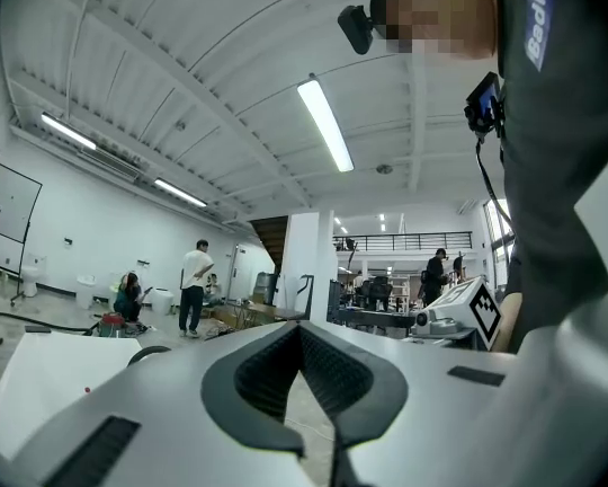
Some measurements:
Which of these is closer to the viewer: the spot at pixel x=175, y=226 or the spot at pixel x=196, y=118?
spot at pixel x=196, y=118

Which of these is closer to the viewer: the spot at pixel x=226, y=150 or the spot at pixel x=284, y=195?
spot at pixel x=226, y=150

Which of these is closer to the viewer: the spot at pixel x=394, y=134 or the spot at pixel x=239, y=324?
spot at pixel x=394, y=134

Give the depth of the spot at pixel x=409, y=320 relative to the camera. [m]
1.89

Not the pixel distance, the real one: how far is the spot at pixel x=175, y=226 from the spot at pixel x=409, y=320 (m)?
5.44

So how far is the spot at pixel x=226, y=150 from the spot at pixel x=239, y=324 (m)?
3.40

